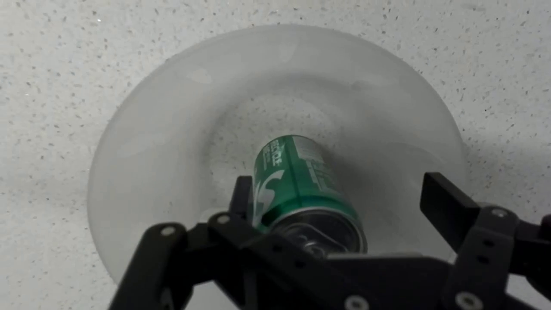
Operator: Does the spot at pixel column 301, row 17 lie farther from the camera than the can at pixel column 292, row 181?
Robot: yes
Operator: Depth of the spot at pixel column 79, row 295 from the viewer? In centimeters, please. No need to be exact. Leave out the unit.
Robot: 29
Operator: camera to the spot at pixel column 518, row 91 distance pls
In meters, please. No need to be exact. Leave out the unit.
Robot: 0.24
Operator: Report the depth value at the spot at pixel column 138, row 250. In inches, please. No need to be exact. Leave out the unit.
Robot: 4
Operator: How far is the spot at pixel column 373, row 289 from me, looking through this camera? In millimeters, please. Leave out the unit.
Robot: 84
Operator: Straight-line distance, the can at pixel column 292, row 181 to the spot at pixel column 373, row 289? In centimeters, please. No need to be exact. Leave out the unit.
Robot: 9
